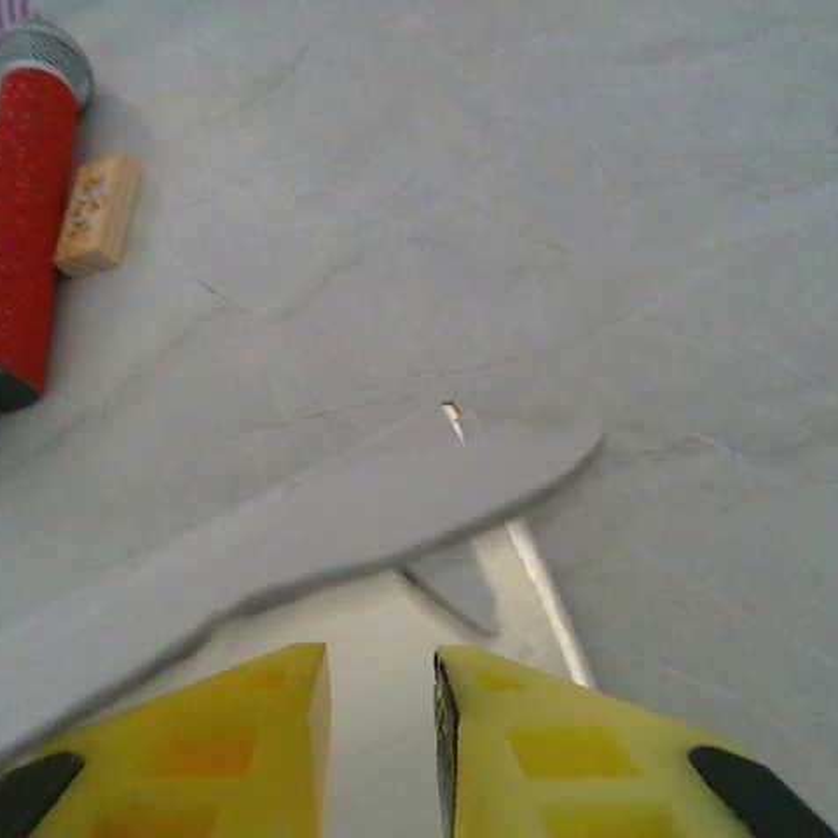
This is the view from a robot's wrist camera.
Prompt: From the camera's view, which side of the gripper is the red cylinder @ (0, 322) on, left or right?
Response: left

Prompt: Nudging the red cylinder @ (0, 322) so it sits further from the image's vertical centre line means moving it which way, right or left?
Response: left

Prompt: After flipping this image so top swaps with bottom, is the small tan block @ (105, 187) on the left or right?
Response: left

